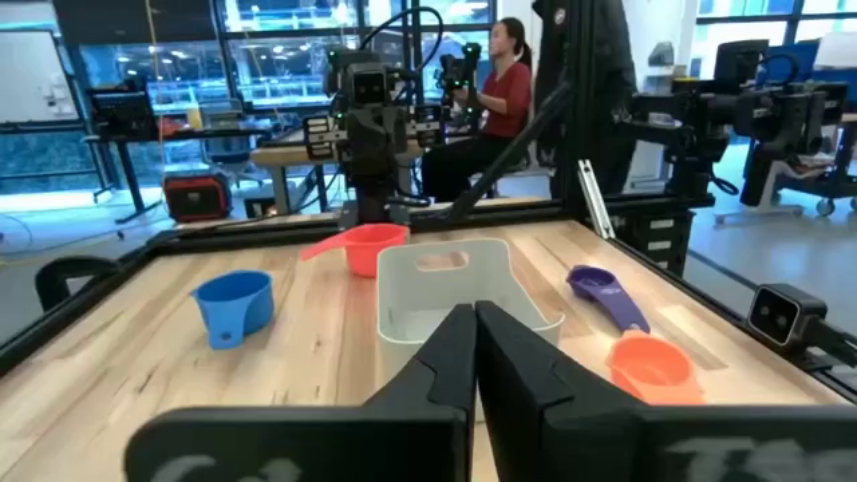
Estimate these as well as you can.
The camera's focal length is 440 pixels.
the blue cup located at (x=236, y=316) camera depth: 43.7 cm
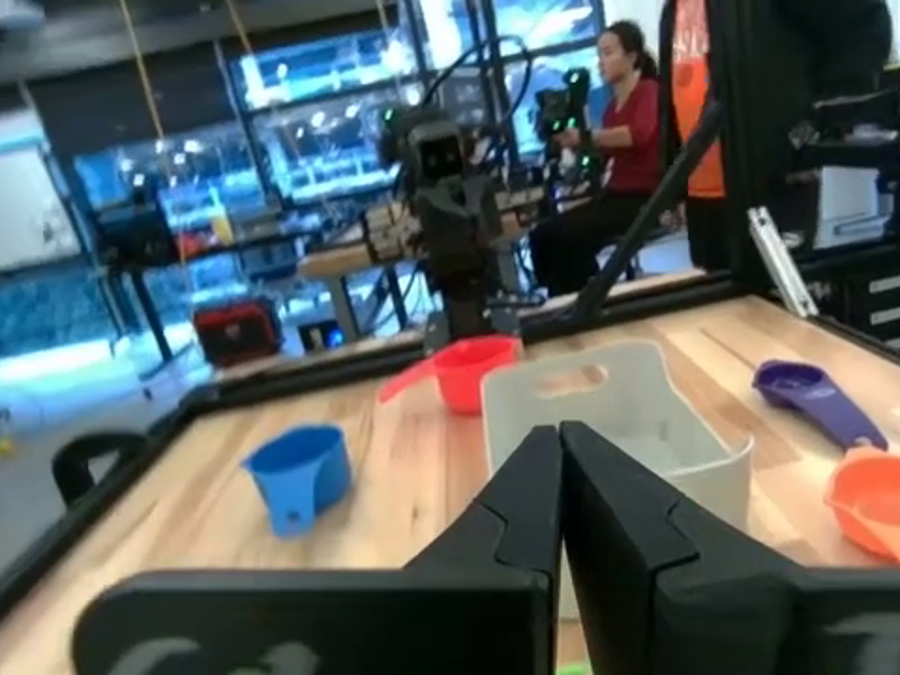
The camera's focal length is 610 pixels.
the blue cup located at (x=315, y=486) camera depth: 46.5 cm
